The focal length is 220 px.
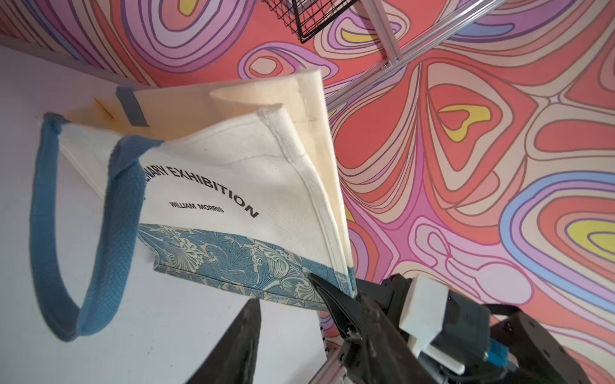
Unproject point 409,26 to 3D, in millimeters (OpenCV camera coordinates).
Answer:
(257, -387, 548)

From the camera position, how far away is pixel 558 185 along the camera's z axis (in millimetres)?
441

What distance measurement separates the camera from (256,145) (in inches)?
4.80

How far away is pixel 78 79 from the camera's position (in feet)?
1.261

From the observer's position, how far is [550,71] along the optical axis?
0.457 m

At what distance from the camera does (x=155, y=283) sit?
14.81 inches

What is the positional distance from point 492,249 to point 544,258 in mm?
82

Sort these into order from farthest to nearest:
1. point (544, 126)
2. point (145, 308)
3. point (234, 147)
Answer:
1. point (544, 126)
2. point (145, 308)
3. point (234, 147)

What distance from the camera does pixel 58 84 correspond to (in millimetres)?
362

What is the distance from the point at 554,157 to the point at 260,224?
24.21 inches

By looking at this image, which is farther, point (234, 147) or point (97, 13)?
point (97, 13)

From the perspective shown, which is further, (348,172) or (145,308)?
(348,172)

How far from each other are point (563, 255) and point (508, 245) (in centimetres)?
8.2

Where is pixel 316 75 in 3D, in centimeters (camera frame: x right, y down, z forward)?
(0.4, -5.1, 10.4)

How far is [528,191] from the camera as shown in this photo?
0.465 m

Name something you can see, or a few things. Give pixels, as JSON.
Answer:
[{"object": "blue handle", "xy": [45, 216]}]

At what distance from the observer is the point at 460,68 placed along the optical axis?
54.8cm

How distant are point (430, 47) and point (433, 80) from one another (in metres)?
0.085
